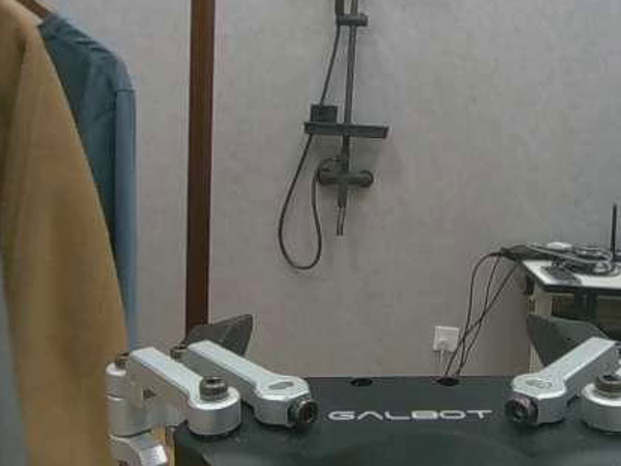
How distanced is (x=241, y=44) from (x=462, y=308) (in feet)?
3.947

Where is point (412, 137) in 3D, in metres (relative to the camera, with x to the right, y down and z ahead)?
(0.355, -0.329, 2.011)

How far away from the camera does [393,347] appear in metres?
2.145

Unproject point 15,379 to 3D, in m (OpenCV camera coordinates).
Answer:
(-0.292, 0.145, 0.628)

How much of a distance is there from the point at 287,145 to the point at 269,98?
17.2 cm

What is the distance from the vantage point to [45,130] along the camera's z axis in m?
0.643

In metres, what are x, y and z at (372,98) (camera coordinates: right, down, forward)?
(0.214, -0.462, 2.006)

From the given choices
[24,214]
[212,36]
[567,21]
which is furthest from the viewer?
[567,21]

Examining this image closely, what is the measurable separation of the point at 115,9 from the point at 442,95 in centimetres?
117.1

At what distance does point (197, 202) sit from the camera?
1.290 m

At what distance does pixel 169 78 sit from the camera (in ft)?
6.816

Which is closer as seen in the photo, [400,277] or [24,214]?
[24,214]

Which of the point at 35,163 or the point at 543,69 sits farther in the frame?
the point at 543,69

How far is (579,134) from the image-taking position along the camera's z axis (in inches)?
76.57

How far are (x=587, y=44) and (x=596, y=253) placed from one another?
0.708 metres

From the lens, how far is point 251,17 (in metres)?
2.008

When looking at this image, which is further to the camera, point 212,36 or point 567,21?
point 567,21

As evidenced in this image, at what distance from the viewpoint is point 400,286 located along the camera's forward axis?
6.901 ft

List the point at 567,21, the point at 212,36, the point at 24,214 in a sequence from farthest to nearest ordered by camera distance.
1. the point at 567,21
2. the point at 212,36
3. the point at 24,214

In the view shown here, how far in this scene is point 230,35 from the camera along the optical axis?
2.027m

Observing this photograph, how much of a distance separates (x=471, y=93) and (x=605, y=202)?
0.599 metres

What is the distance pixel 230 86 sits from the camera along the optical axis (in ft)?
6.744

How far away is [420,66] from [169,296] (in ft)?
3.954
